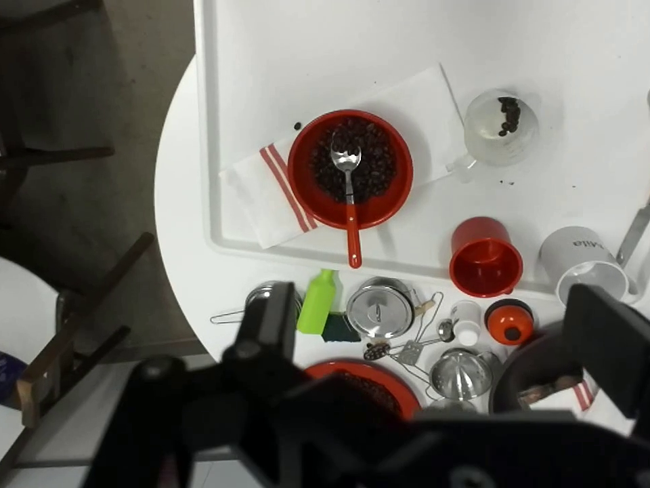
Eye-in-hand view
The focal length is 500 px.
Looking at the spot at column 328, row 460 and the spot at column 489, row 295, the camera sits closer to the spot at column 328, row 460.
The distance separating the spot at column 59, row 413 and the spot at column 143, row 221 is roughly 79.5 centimetres.
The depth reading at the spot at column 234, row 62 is 67.7 centimetres.
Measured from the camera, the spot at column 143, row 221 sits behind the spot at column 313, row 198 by 109.8 centimetres.
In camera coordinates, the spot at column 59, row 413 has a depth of 187.5 centimetres.
